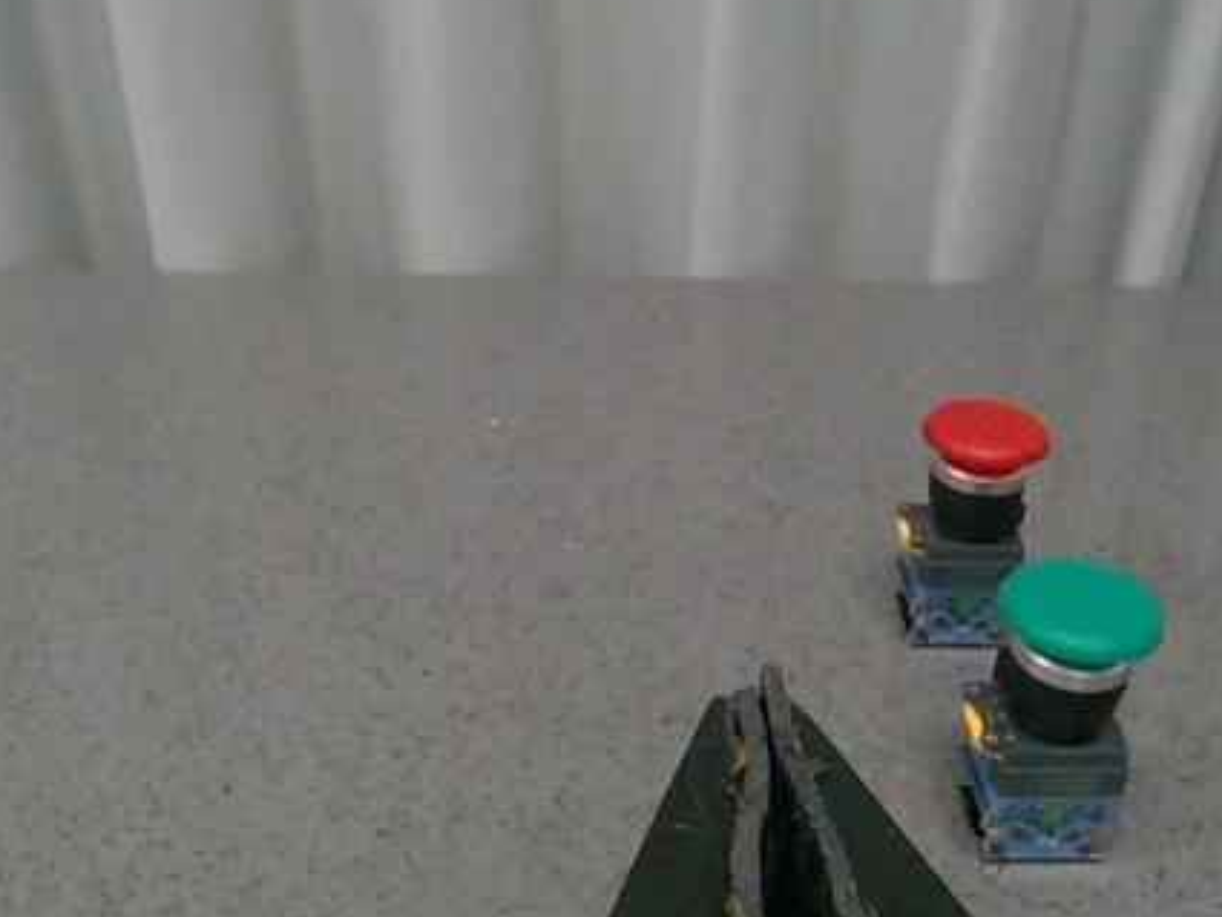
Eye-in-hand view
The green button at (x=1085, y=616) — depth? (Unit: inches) 10.6 in
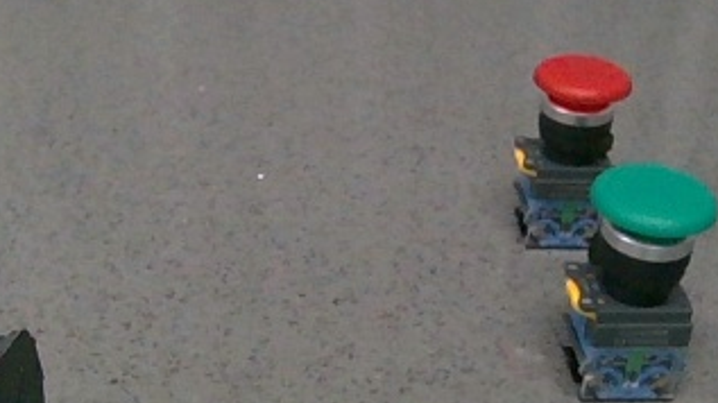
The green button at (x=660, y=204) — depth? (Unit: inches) 10.8 in
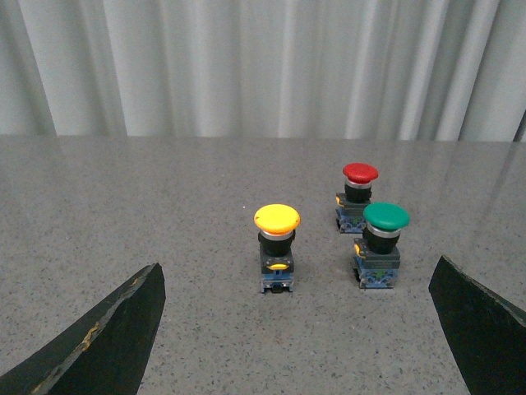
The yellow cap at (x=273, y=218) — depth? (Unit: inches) 10.9 in
